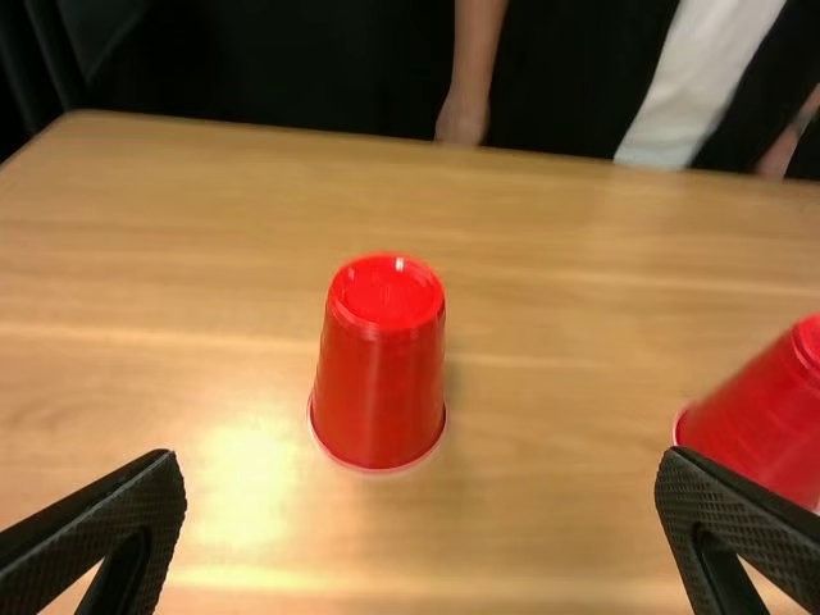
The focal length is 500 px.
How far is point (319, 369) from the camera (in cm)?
29.8
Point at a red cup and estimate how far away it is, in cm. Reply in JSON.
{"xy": [377, 400], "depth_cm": 27.7}
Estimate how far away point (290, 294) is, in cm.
41.9
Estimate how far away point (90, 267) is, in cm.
41.6
